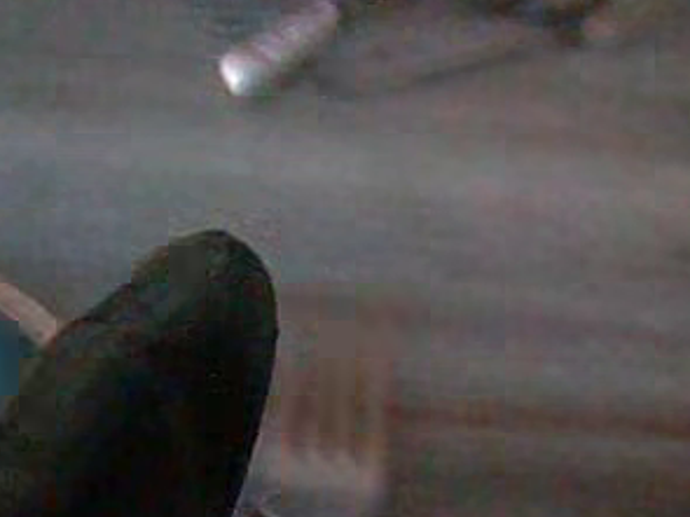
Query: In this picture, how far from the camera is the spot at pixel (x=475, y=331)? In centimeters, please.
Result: Approximately 22.6 centimeters
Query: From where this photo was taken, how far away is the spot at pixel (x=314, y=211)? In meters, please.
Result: Approximately 0.267 meters
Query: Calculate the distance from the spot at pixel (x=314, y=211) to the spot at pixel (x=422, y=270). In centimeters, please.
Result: Approximately 3.9 centimeters
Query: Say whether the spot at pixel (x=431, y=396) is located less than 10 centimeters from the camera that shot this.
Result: Nope
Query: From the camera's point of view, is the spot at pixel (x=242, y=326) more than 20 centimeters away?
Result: Nope
